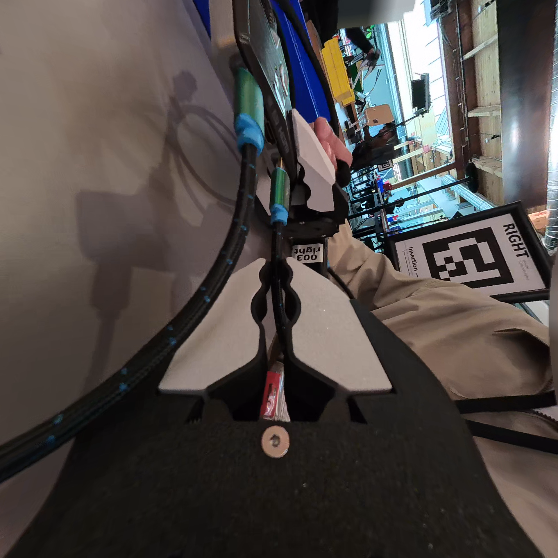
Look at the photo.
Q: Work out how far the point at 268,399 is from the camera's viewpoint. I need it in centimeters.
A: 25.1
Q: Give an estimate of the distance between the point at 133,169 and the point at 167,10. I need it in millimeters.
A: 220
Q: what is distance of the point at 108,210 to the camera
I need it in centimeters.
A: 15.4
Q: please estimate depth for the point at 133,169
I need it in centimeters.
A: 17.6
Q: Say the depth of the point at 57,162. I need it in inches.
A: 5.3
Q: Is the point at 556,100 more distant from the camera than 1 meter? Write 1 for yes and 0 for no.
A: 1
